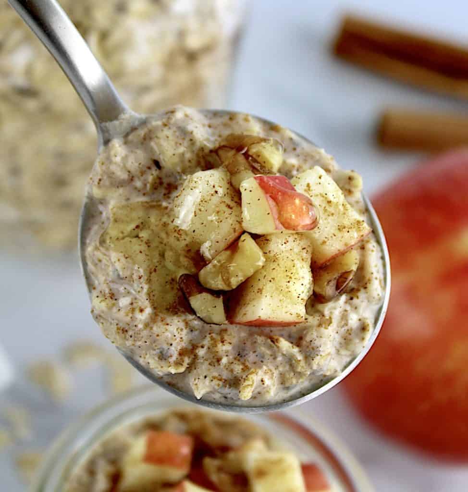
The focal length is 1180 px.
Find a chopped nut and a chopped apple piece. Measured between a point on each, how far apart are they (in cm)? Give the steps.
Chopped nut: at (232, 265), depth: about 18.9 cm
Chopped apple piece: at (330, 216), depth: about 19.9 cm
Difference across the image: about 1.8 cm
Depth difference = 19.9 - 18.9 = 1.0 cm
Distance = sqrt(difference across the image^2 + depth difference^2) = sqrt(1.8^2 + 1.0^2) = 2.1 cm
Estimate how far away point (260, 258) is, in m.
0.19
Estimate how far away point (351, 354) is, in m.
0.21
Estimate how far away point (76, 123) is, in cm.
25.2
